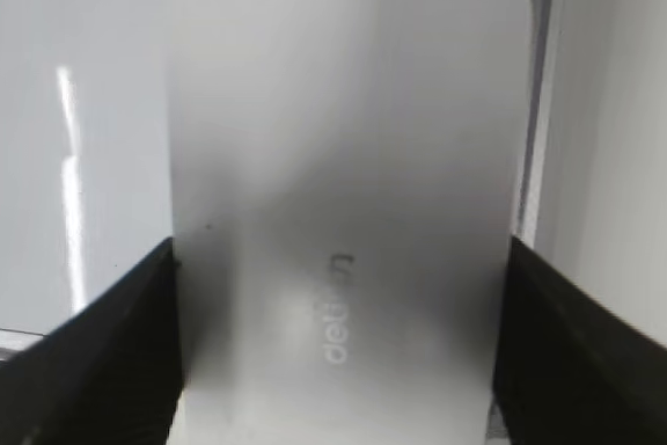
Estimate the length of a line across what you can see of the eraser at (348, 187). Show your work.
Actual size ≈ 6.3 cm
Endpoints: (172, 187), (513, 188)
Apparent size = √((513 - 172)² + (188 - 187)²) = 341 px
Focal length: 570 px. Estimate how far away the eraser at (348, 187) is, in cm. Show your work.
Depth = focal length · actual size / apparent size = 570 · 6.3 / 341 = 10.5 cm
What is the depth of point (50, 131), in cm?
25.8
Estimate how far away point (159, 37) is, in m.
0.241
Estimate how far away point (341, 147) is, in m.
0.103
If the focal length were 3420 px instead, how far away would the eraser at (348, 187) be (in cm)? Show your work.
Depth = focal length · actual size / apparent size = 3420 · 6.3 / 341 = 63.2 cm
